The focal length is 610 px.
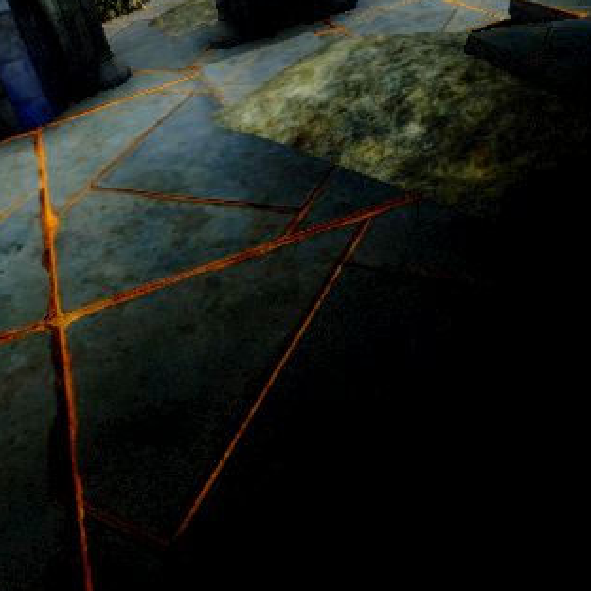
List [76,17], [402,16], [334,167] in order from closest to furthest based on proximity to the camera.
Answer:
[334,167]
[76,17]
[402,16]

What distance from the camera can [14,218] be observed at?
3.84m

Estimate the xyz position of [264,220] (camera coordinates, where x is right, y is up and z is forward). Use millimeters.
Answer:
(-194, 404, 3376)

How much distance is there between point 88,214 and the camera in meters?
3.73

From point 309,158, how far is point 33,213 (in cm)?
184

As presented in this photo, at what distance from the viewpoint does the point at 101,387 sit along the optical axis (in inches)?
100

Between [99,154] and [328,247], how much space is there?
2210 millimetres

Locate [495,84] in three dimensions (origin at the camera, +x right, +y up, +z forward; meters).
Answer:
(1.01, 1.10, 3.52)

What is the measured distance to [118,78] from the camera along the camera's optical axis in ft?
17.7

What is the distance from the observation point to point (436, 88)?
3.69 meters

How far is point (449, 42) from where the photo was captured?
4101mm

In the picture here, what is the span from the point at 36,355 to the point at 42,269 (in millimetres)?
752

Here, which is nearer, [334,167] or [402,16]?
[334,167]

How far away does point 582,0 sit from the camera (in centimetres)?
464

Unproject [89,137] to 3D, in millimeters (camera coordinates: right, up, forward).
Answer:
(-1635, 1244, 4664)

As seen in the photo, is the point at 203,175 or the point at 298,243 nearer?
the point at 298,243

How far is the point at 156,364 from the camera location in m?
2.61

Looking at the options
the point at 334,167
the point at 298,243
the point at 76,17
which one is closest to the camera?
the point at 298,243

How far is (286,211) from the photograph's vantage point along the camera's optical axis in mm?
3417

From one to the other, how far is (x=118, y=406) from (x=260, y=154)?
2113mm

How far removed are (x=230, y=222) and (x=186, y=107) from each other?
181 cm

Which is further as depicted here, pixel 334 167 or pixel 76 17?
pixel 76 17

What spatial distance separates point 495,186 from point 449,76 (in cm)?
87
